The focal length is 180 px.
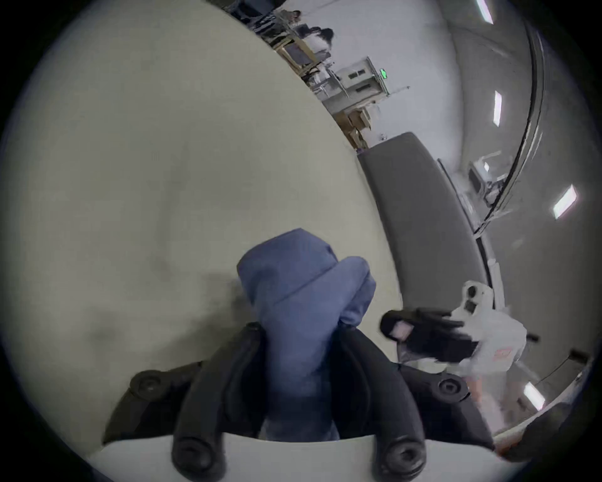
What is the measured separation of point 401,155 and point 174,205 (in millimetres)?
1351

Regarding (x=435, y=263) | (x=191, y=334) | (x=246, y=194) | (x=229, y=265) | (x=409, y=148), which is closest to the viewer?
(x=191, y=334)

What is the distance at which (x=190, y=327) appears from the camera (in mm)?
95

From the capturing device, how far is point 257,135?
0.231m

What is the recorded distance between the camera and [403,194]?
0.972m

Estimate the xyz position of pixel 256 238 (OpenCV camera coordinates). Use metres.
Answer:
(-0.044, -0.003, 0.173)

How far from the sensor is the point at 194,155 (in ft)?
0.439

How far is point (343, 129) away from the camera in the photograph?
479.3 centimetres

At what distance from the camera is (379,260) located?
626 millimetres

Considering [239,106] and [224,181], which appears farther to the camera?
[239,106]

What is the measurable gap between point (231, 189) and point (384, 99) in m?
7.066

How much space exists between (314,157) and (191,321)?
41.1cm

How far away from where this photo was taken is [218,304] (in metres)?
0.118

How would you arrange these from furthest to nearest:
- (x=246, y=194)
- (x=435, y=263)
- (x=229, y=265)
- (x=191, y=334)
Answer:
(x=435, y=263), (x=246, y=194), (x=229, y=265), (x=191, y=334)

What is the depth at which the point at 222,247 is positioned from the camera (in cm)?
13.8

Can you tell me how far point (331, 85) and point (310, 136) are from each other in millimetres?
2781

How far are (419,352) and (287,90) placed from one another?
722 millimetres

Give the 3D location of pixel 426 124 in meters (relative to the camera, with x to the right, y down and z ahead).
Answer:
(5.168, -4.836, 5.066)

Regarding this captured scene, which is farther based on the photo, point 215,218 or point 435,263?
point 435,263

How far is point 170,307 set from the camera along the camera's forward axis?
0.089 m

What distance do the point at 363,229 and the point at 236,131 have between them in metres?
0.475

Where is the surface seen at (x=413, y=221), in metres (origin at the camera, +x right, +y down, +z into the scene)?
(0.646, -0.119, 0.895)

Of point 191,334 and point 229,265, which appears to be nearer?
point 191,334
